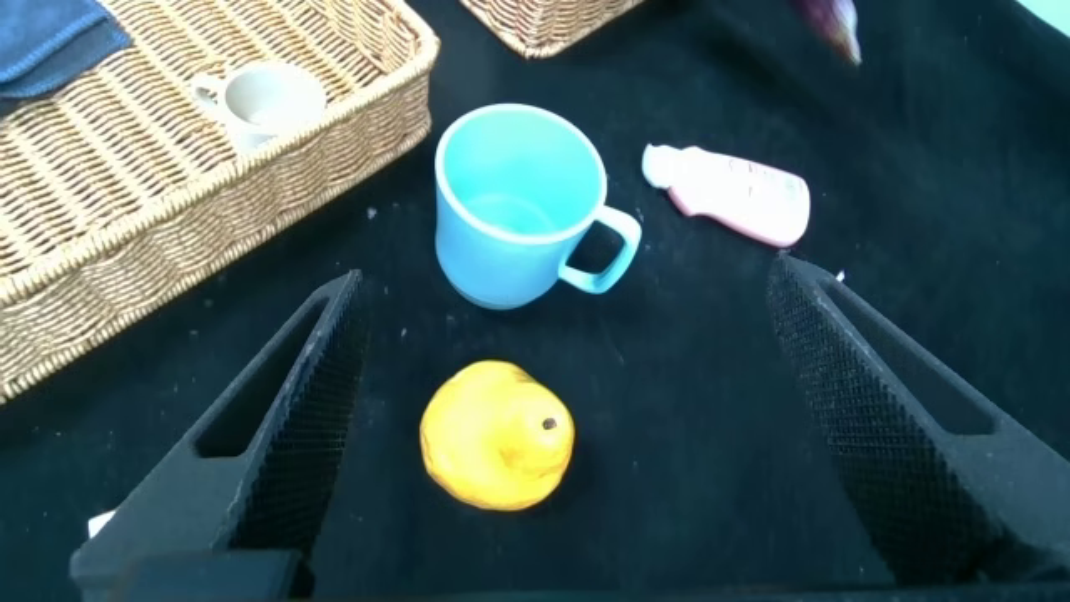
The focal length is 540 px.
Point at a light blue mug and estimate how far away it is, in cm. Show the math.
Location: (519, 164)
Edges: (535, 107), (539, 294)
Apparent size = sqrt((539 - 535)^2 + (294 - 107)^2) = 187 px
True size ≈ 9.6 cm
Distance = focal length * true size / apparent size = 540 * 9.6 / 187 = 27.7 cm
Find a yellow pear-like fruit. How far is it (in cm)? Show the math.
Location: (495, 425)
Edges: (435, 393), (555, 484)
Apparent size = sqrt((555 - 435)^2 + (484 - 393)^2) = 151 px
True size ≈ 6.9 cm
Distance = focal length * true size / apparent size = 540 * 6.9 / 151 = 24.7 cm
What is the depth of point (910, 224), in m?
0.42
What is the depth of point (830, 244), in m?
0.39
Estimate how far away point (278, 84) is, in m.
0.31
